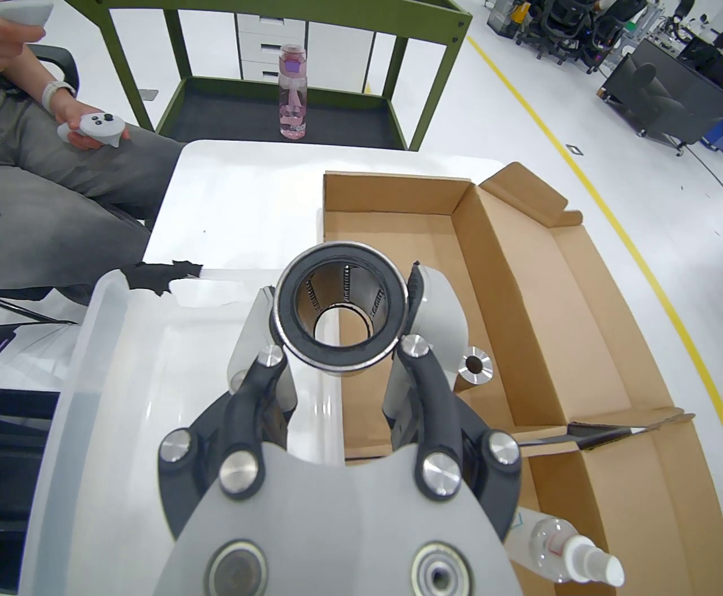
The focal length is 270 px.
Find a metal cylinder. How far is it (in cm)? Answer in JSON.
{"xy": [475, 367], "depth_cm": 27.0}
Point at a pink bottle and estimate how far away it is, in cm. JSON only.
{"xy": [292, 61], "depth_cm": 61.6}
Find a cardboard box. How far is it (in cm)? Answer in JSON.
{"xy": [543, 305], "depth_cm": 30.4}
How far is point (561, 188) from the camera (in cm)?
157.4
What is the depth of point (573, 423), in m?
0.230
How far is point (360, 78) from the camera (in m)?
1.633
